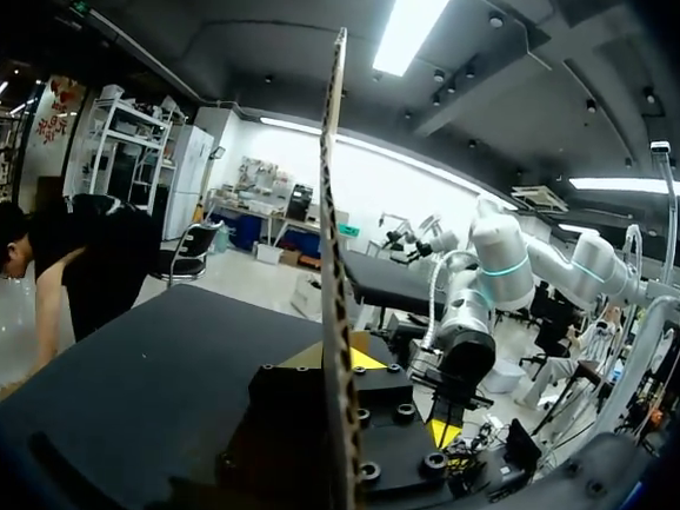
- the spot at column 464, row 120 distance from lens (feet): 11
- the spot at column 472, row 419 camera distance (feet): 4
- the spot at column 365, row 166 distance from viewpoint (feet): 15
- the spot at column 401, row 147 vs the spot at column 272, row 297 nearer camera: spot at column 272, row 297
